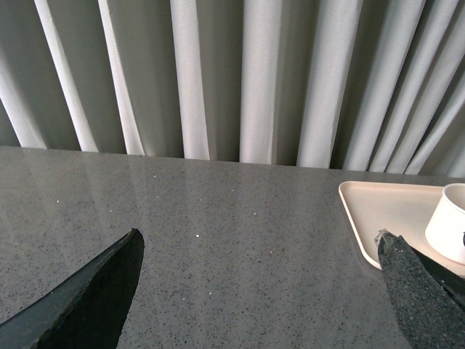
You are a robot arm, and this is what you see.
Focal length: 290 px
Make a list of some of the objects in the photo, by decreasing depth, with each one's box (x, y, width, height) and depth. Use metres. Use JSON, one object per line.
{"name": "beige tray", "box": [339, 181, 126, 95], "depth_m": 0.518}
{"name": "white mug", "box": [425, 183, 40, 82], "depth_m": 0.399}

